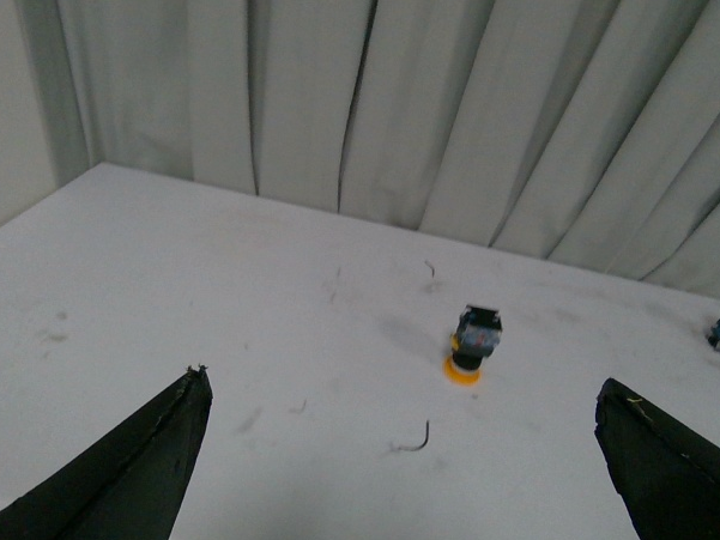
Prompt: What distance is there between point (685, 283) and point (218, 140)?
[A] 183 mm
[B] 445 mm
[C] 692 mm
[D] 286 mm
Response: C

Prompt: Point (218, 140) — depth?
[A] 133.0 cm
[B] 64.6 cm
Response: B

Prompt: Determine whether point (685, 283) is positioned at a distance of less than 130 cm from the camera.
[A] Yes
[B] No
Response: A

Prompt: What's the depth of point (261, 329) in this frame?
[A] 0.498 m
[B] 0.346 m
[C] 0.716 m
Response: A

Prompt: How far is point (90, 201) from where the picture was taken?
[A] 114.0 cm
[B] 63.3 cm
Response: B

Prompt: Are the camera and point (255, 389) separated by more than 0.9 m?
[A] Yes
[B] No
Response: B

